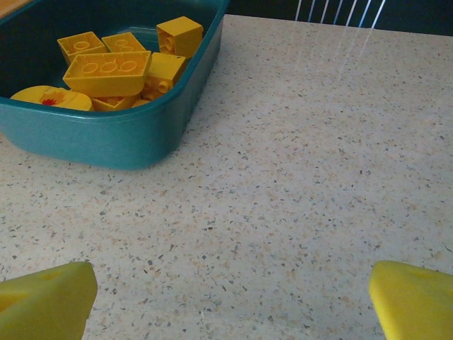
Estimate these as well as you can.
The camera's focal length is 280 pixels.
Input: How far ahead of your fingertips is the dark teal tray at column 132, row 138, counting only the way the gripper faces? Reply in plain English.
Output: To be level with the dark teal tray at column 132, row 138, the gripper must still advance 0.096 meters.
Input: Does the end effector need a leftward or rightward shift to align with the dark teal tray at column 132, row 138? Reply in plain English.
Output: Horizontally, the dark teal tray at column 132, row 138 is offset from the gripper to the left.
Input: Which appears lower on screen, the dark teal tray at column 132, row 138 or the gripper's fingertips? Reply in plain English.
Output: In the photo, the gripper's fingertips appear lower than the dark teal tray at column 132, row 138.
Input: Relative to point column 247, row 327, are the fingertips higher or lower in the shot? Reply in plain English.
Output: The fingertips are higher in the shot.
